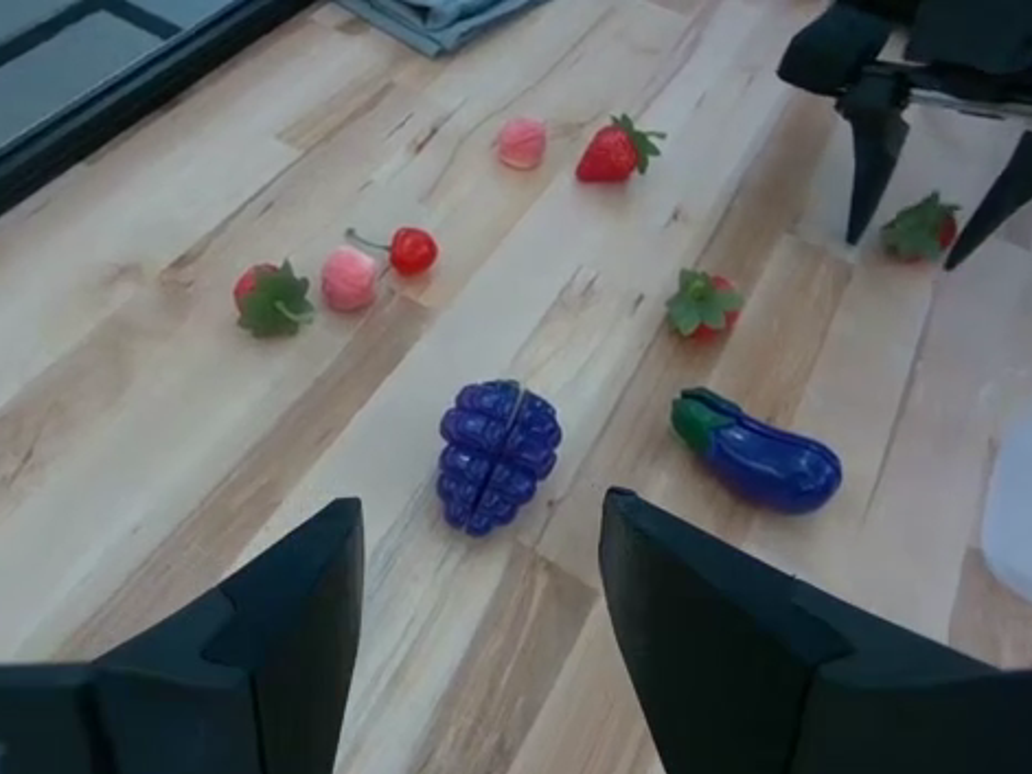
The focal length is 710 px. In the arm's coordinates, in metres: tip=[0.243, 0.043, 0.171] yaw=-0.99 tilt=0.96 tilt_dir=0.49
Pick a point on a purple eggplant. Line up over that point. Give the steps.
Purple eggplant: at (759, 457)
Spot straight below the gripper: (381, 738)
Offset right in the picture ≈ 0.156 m
Offset up in the picture ≈ 0.108 m
Picture right, in the arm's axes = (cos(yaw), sin(yaw)) = (cos(-0.99), sin(-0.99)) = (0.549, -0.836)
Picture up, in the arm's axes = (-sin(yaw), cos(yaw)) = (0.836, 0.549)
Move = offset right · picture right + offset up · picture up = 0.156 · (0.549, -0.836) + 0.108 · (0.836, 0.549) = (0.176, -0.071) m
New position = tip + move = (0.243, 0.043) + (0.176, -0.071) = (0.419, -0.028) m
Length of the move = √(0.176² + (-0.071)²) = 0.190 m
Lined up already (within 0.02 m)? 0.190 ≥ 0.02, so no
